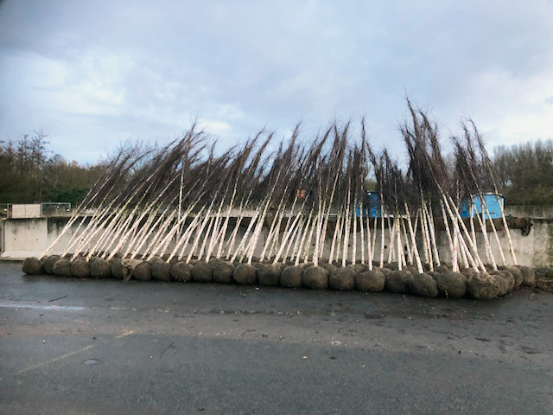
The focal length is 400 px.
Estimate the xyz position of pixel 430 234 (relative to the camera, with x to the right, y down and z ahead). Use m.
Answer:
(3.89, 0.69, 10.10)

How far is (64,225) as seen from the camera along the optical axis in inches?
524

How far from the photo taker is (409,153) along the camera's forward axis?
33.2 feet

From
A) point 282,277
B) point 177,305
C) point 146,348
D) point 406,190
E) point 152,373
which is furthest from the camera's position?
point 406,190

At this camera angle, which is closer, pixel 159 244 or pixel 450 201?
pixel 450 201

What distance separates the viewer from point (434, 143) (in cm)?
975

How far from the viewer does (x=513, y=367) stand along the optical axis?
4234 mm

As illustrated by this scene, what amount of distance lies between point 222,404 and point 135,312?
12.0ft

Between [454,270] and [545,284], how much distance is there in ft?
8.19

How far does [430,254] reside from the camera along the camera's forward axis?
357 inches

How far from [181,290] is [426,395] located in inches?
235

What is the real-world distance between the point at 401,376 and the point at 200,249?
29.4ft

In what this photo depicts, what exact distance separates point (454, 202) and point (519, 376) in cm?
645

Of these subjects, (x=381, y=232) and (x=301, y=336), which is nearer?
(x=301, y=336)

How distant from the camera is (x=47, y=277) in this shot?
33.0ft

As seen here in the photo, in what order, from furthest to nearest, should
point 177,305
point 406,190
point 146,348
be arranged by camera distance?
point 406,190
point 177,305
point 146,348

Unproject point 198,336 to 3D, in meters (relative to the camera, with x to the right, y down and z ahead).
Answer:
(-1.03, 1.70, 5.26)

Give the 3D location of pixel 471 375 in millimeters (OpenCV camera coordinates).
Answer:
(1950, 1682, 4012)

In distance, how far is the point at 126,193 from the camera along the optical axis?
11992 millimetres

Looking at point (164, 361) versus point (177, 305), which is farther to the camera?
point (177, 305)

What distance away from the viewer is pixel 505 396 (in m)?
3.56

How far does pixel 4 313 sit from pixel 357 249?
26.3 ft

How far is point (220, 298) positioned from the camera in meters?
7.64
